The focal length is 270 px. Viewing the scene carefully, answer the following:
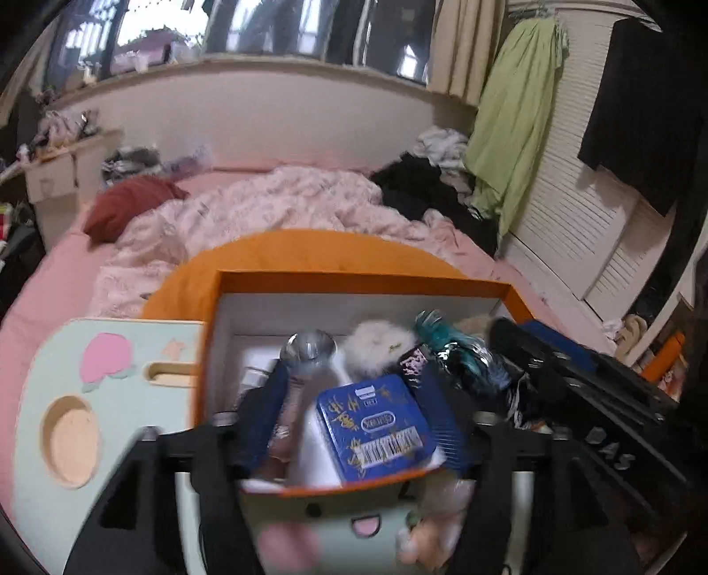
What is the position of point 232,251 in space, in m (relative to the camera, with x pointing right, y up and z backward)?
(-0.120, 0.046, -0.252)

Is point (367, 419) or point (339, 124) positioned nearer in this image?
point (367, 419)

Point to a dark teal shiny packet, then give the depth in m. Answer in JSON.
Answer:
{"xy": [460, 354], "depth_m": 0.164}

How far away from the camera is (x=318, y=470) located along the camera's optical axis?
0.141 metres

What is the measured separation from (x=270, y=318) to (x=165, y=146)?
1.357 meters

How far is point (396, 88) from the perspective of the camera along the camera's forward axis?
1020mm

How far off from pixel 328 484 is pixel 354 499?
0.019 meters

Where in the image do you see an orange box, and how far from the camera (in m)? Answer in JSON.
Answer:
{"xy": [208, 354], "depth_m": 0.128}

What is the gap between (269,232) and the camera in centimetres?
28.9

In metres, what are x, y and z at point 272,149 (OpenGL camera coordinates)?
(-0.380, 0.701, -1.121)

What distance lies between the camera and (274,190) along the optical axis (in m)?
0.739

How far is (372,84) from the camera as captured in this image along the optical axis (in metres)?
0.992

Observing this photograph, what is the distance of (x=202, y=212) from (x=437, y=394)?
2.671ft

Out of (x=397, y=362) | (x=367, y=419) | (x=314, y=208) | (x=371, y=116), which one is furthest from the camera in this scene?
(x=371, y=116)

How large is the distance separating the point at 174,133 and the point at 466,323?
4.672 feet

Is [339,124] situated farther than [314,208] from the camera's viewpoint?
Yes

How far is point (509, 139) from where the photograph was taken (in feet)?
2.694

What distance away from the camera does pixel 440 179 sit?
1162 mm

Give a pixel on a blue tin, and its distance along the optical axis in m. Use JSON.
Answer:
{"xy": [376, 434], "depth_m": 0.142}

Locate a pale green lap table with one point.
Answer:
(49, 367)

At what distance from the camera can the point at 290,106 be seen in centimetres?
100.1
